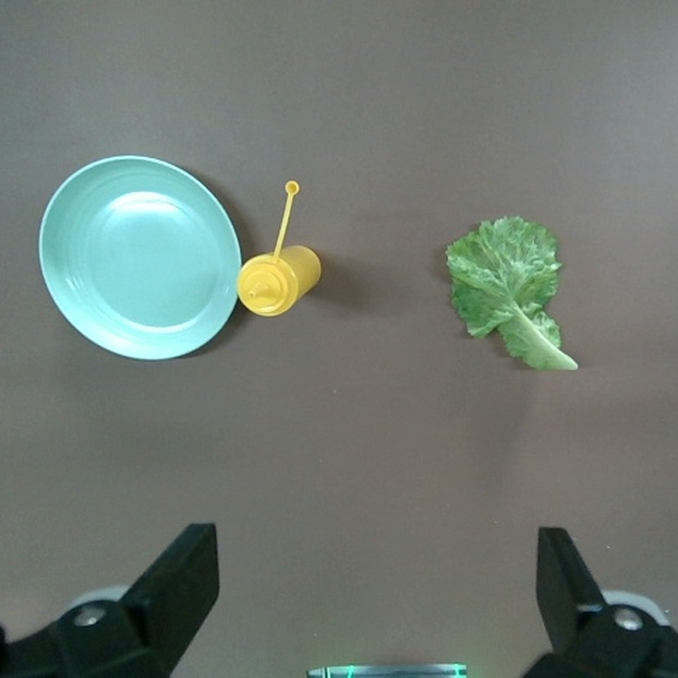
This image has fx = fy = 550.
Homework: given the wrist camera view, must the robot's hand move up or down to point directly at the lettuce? up
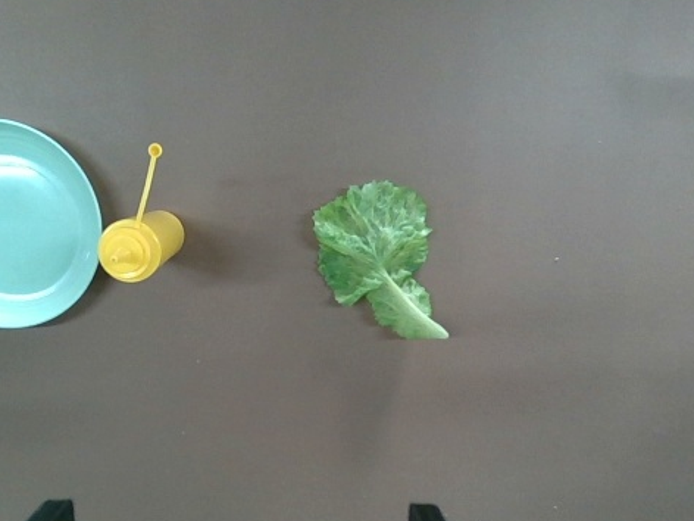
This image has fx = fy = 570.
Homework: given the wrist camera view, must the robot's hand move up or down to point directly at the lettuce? up
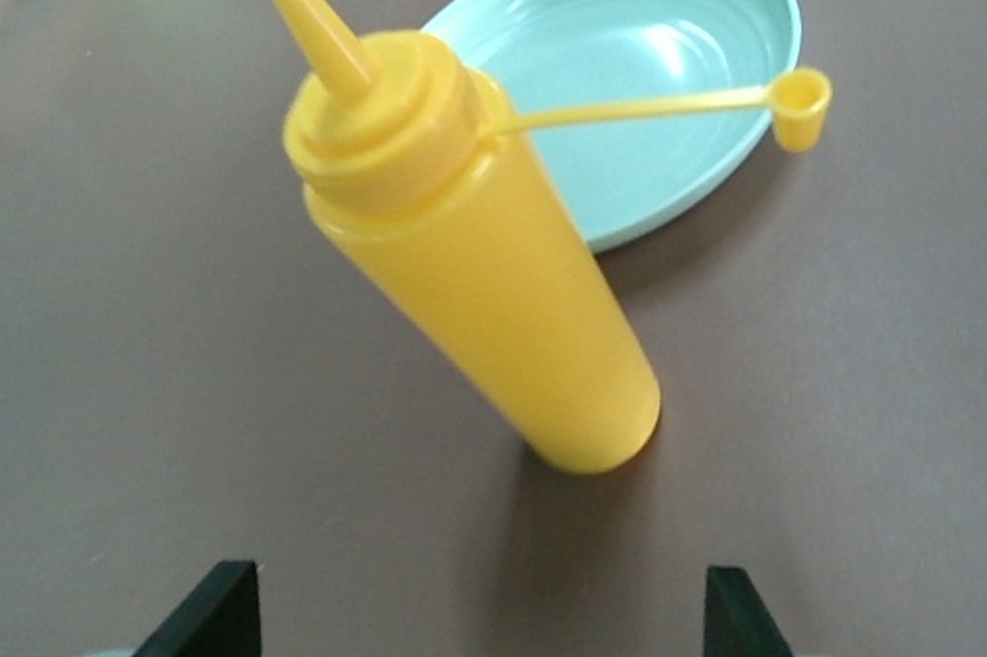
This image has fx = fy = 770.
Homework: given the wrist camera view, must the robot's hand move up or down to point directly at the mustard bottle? up
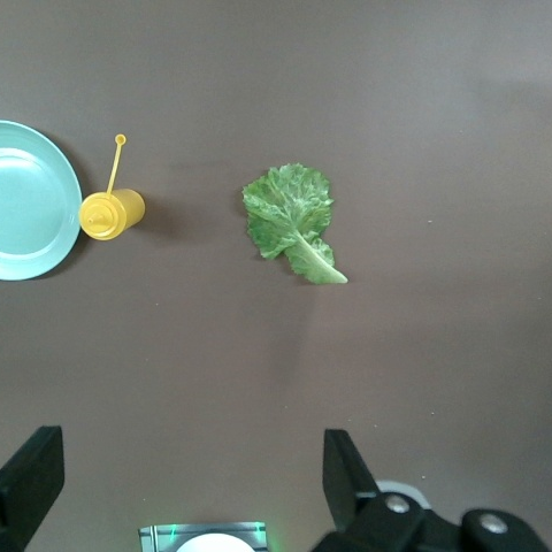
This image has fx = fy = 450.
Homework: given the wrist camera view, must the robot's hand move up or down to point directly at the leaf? up
